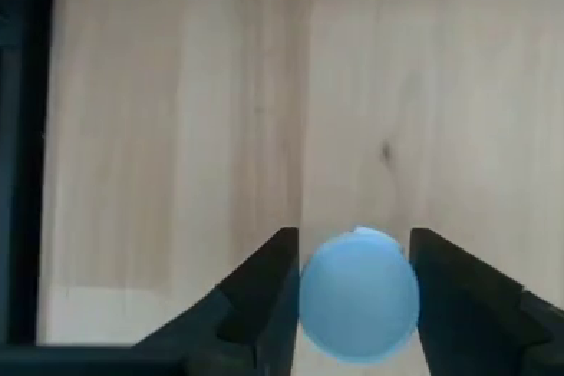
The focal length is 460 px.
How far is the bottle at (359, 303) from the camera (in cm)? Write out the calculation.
Real size ≈ 2.7 cm
Endpoints: (359, 227), (359, 363)
Size in pixels = 363 - 227 = 136 px
Depth = focal length × real size / size in pixels = 460 × 2.7 / 136 = 9.1 cm
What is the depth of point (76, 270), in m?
0.170
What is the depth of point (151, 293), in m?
0.169
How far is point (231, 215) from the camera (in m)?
0.167
